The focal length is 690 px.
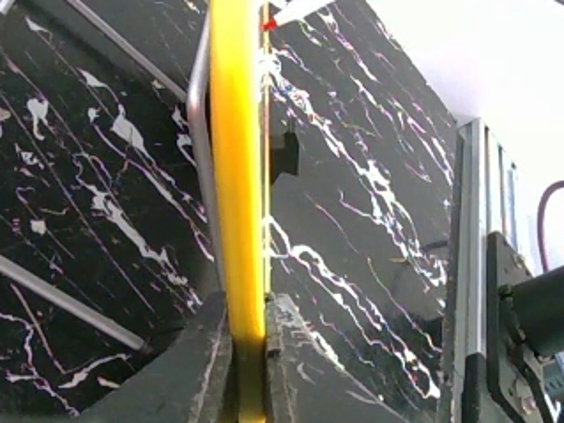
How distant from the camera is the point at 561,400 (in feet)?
1.902

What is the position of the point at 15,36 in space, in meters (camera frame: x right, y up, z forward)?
(-0.115, 0.076, 0.294)

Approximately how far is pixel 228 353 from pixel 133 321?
0.170 meters

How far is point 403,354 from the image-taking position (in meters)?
0.428

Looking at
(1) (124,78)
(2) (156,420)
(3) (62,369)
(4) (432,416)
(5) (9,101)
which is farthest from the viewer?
(4) (432,416)

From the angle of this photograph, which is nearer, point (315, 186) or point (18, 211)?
point (18, 211)

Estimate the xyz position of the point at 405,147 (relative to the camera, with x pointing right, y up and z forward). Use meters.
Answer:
(0.105, 0.054, 0.592)

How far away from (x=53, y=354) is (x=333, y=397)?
173 mm

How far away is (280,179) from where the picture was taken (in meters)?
0.409

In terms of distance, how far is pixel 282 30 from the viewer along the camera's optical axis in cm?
50.3

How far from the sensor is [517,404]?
483 mm

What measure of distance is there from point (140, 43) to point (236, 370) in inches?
10.90

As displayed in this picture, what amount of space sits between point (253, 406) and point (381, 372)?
28.2 cm

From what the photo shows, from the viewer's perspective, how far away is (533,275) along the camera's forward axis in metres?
0.688

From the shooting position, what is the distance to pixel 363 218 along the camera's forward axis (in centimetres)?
46.9

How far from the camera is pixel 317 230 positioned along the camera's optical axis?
0.415 m

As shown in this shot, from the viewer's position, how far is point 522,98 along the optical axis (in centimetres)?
79.2

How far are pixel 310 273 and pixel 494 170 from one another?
420 mm

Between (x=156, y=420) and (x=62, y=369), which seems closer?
(x=156, y=420)

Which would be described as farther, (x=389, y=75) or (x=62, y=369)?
(x=389, y=75)

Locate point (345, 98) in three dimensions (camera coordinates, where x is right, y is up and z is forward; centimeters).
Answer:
(4.9, 8.7, 53.8)

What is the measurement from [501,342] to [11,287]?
381 millimetres

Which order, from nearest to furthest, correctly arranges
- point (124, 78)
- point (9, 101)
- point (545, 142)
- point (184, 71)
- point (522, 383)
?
point (9, 101) → point (124, 78) → point (184, 71) → point (522, 383) → point (545, 142)
